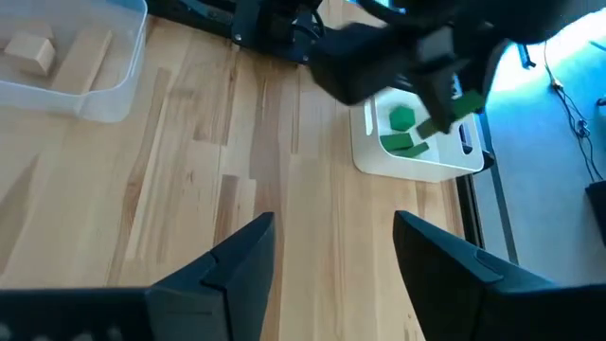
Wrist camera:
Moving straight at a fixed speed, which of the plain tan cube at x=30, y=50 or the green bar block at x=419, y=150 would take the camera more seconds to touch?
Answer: The green bar block
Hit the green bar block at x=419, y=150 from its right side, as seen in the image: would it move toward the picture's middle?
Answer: Yes
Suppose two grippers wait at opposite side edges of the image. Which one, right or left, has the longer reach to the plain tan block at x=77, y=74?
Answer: Right
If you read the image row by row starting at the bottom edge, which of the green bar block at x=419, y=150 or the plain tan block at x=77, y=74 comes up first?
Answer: The green bar block
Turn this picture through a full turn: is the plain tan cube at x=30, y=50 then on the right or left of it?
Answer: Left
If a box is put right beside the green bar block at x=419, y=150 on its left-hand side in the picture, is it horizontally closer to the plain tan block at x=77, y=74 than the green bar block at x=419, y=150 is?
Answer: Yes
